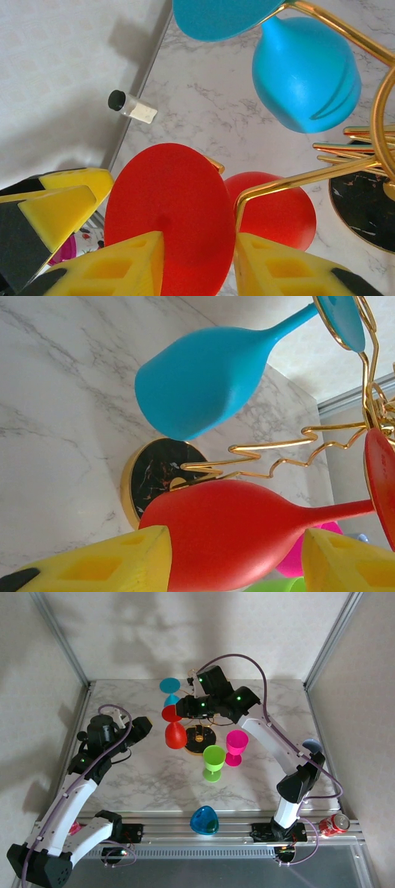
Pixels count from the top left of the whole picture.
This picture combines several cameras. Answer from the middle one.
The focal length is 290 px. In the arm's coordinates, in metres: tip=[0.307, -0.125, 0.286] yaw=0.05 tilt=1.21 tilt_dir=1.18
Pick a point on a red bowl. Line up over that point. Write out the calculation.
Red bowl: pixel (236, 527)
Spot straight below the gripper: (8, 577)
Error right in the image ≈ 0.061 m
Error up in the image ≈ 0.024 m
Image right, in the arm's axes = (cos(yaw), sin(yaw)) = (cos(0.05), sin(0.05)) = (0.999, 0.050)
Image up, in the arm's axes = (-sin(yaw), cos(yaw)) = (-0.050, 0.999)
Move = error right * image right + error up * image up = 0.061 * (0.999, 0.050) + 0.024 * (-0.050, 0.999) = (0.060, 0.027) m
Target = tip + move = (0.307, -0.125) + (0.060, 0.027) = (0.367, -0.098) m
Length of the move = sqrt(0.060^2 + 0.027^2) = 0.066 m
Lined up to begin with (within 0.02 m)? 0.066 >= 0.02, so no
